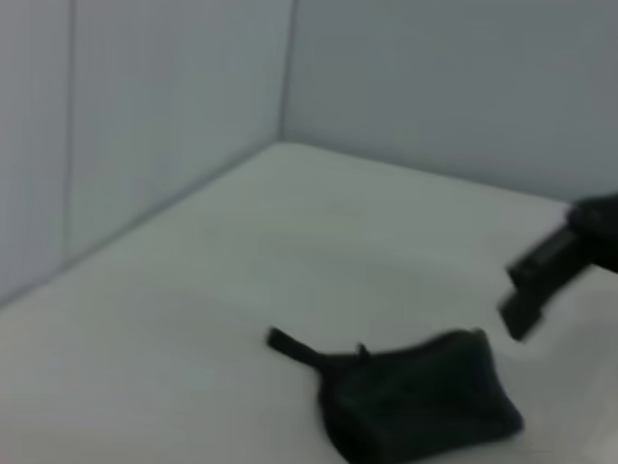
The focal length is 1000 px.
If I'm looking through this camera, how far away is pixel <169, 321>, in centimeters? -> 65.3
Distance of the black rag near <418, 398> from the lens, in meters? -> 0.563
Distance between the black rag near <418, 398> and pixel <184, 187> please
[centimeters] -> 36.0
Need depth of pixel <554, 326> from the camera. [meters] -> 0.717
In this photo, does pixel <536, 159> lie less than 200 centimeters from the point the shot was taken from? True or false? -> true
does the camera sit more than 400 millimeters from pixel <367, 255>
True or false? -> true
